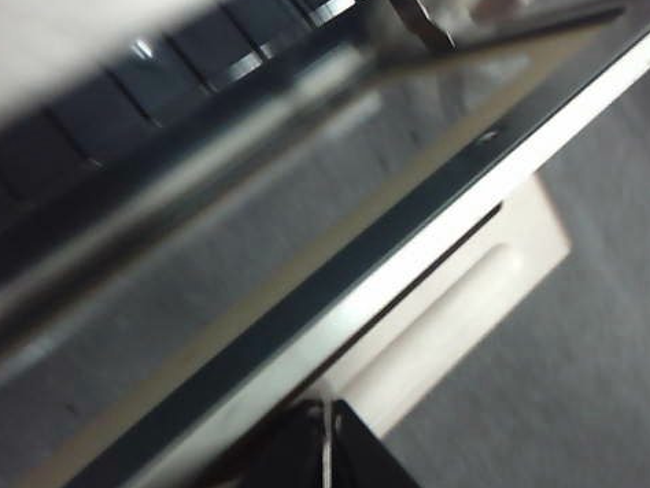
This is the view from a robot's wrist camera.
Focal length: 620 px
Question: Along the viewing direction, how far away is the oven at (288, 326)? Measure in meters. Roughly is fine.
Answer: I'd say 0.11 m.

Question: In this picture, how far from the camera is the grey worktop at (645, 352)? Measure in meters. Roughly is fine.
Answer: It's roughly 0.34 m from the lens.

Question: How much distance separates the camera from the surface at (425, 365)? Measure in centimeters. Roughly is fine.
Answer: 14 cm.

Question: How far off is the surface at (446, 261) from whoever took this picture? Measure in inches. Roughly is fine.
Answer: I'd estimate 5 in.

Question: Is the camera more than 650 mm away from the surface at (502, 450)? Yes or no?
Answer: no

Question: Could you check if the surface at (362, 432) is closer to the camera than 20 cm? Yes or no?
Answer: yes

